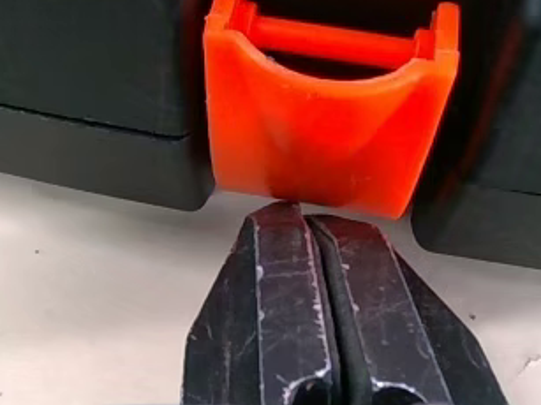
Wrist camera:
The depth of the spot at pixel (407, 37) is 76 millimetres.
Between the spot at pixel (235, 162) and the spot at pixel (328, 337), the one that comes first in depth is the spot at pixel (328, 337).
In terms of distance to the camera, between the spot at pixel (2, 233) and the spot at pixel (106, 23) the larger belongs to the spot at pixel (2, 233).
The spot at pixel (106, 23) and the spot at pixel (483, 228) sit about 56 millimetres from each other.
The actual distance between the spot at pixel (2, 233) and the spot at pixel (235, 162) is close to 53 millimetres.
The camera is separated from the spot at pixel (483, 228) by 95 millimetres.
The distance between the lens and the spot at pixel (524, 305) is 112 millimetres.
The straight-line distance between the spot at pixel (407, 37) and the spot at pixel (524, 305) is 56 millimetres.
